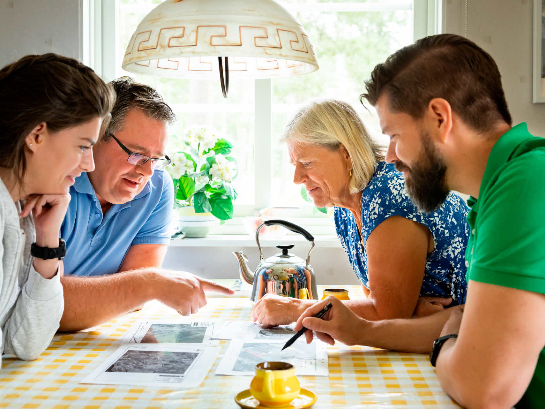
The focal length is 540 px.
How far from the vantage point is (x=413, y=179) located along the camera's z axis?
1.19m

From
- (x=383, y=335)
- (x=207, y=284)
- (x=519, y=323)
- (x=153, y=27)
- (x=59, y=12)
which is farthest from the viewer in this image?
(x=59, y=12)

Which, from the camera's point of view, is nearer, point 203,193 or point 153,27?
point 153,27

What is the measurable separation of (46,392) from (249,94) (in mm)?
2019

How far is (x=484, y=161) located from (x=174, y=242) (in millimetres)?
1716

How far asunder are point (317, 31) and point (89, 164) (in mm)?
1750

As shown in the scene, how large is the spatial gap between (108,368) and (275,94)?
192 cm

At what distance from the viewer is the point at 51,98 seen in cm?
117

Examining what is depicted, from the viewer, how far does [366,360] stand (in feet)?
4.02

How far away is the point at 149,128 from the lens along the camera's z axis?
1.82 m

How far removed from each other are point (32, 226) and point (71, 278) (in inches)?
8.5

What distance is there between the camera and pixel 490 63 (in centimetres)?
108

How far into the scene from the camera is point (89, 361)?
120cm

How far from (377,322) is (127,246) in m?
1.00

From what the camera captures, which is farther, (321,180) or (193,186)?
(193,186)

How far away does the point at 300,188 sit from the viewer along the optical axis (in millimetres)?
2797

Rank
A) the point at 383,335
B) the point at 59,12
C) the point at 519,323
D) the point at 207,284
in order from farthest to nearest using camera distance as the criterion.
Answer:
the point at 59,12
the point at 207,284
the point at 383,335
the point at 519,323

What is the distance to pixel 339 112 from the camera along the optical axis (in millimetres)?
1752

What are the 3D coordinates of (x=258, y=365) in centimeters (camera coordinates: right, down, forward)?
(-3, 29, 99)

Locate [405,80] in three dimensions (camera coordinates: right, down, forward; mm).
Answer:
(272, -253, 1104)

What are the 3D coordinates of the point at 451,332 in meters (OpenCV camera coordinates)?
(0.38, 0.27, 1.16)

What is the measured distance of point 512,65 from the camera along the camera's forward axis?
2480 mm

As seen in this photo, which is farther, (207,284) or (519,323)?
(207,284)
